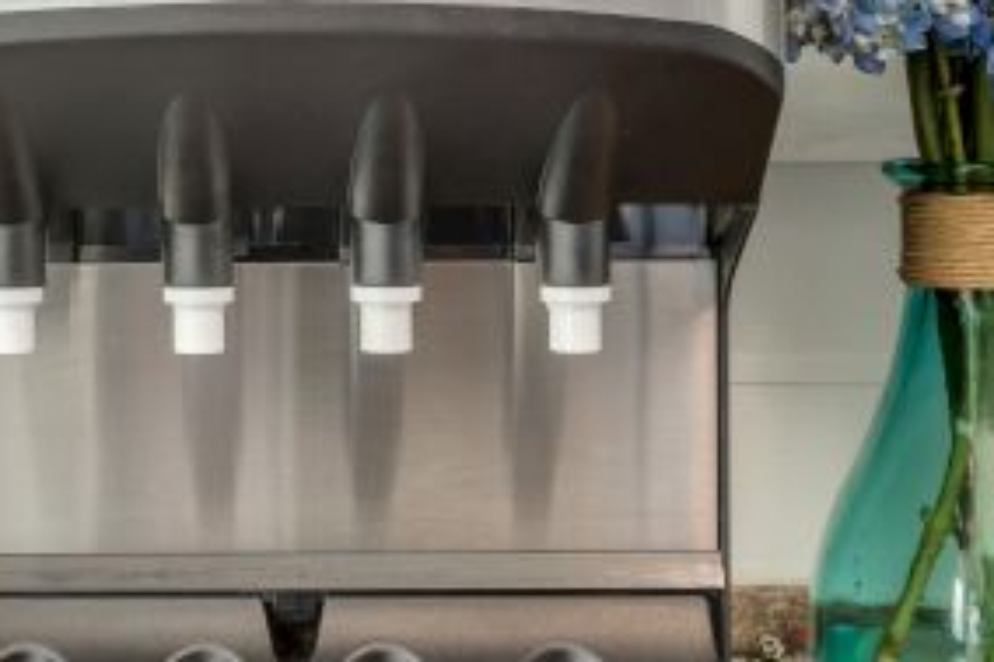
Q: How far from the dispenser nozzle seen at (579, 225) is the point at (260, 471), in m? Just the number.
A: 0.21
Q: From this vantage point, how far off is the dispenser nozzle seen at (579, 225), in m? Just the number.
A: 1.44
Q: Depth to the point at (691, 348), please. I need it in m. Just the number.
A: 1.54
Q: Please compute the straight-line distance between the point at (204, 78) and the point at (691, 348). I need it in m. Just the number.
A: 0.28
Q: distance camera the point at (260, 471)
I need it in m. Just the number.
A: 1.55
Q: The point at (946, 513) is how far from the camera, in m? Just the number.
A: 1.51
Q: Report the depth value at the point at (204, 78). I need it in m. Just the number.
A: 1.39
